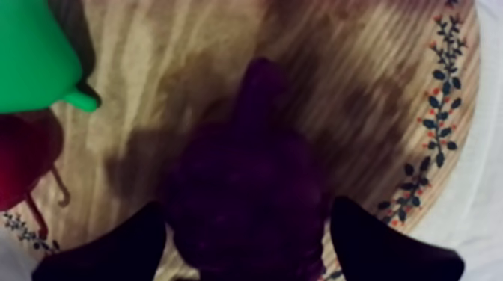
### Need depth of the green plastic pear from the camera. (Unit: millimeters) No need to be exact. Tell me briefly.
In camera coordinates, the green plastic pear has a depth of 83 millimeters.

